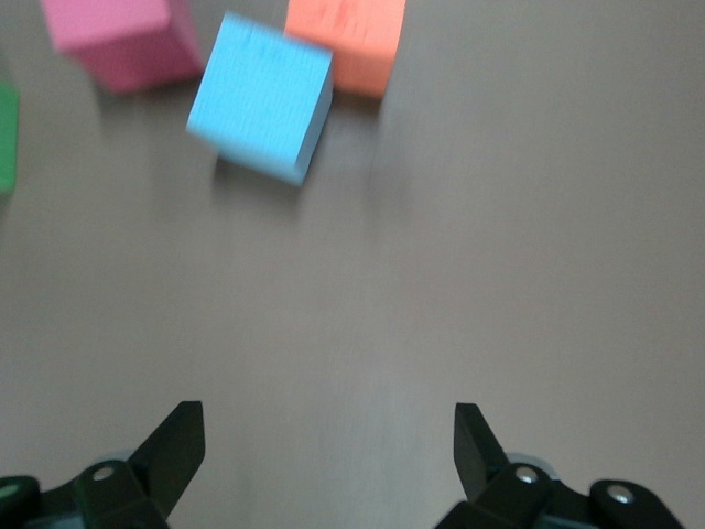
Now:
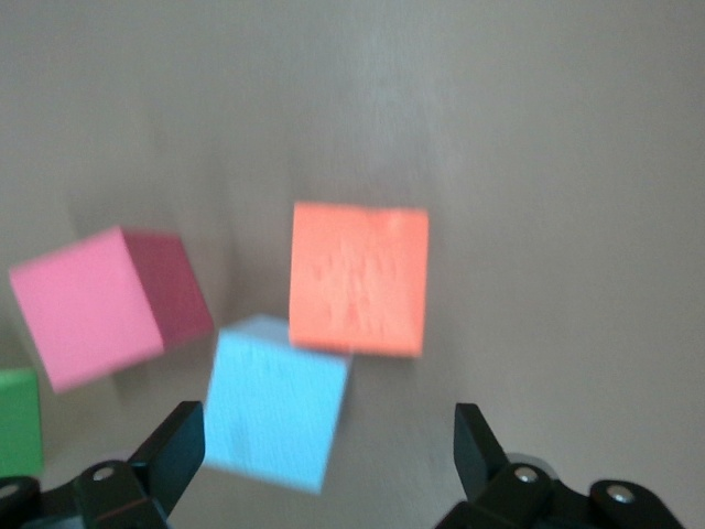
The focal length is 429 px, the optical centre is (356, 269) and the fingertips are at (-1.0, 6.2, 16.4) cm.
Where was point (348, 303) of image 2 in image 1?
[341, 4]
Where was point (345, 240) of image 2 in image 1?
out of view
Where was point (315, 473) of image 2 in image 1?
[293, 151]
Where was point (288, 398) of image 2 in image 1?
[277, 82]
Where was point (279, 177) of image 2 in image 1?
out of view
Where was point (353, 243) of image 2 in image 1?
out of view
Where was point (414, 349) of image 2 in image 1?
[390, 52]
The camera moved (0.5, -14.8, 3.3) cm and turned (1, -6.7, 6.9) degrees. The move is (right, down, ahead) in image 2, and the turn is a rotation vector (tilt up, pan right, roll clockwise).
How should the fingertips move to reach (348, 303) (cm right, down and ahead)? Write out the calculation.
In image 1: (341, 4)
Lens distortion: small
Without the rotation = (341, 4) rotated by (-1, 6.7, -6.9) degrees = (360, 15)
Disparity in y = 15 - 303 = -288 px
Pixels from centre = 15 - 269 = -254 px
Depth = (focal length * move down - pixels from centre * move ahead) / disparity = (429 * (-14.8) - (-254) * 3.3) / (-288) = (-6349.2 - (-838.2)) / (-288) = -5511 / (-288) = 19.1 cm
Right of the camera = (x - centre x) * depth / focal length = (348 - 356) * 19.1 / 429 = -0.4 cm
Down from the camera = (y - centre y) * depth / focal length = (303 - 269) * 19.1 / 429 = 1.5 cm
From the fingertips = (right, down, depth) - fingertips = (-0.4, 1.5, 19.1) - (-1.0, 6.2, 16.4) = (0.6, -4.7, 2.7) cm
Would closing now pinch that exact spot? no
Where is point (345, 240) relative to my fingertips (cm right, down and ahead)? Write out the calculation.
In image 1: out of view, so can't triangulate
Depth by eye ~ 19.1 cm
Right of the camera = (x - centre x) * depth / focal length = (345 - 356) * 19.1 / 429 = -0.5 cm
Down from the camera = (y - centre y) * depth / focal length = (240 - 269) * 19.1 / 429 = -1.3 cm
From the fingertips = (right, down, depth) - fingertips = (-0.5, -1.3, 19.1) - (-1.0, 6.2, 16.4) = (0.5, -7.5, 2.7) cm
Would closing now pinch that exact spot? no
